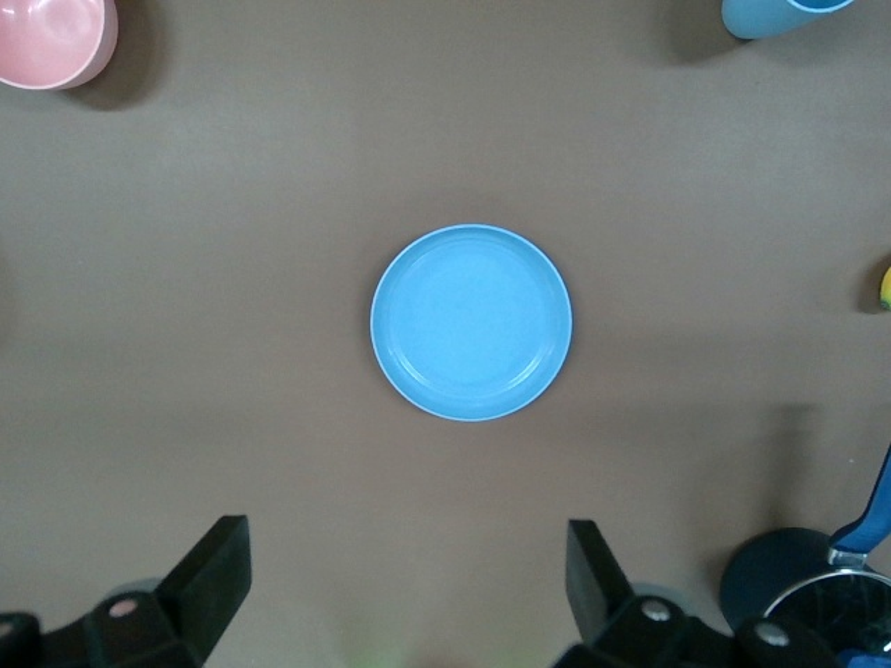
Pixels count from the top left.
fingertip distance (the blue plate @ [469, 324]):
39.3 centimeters
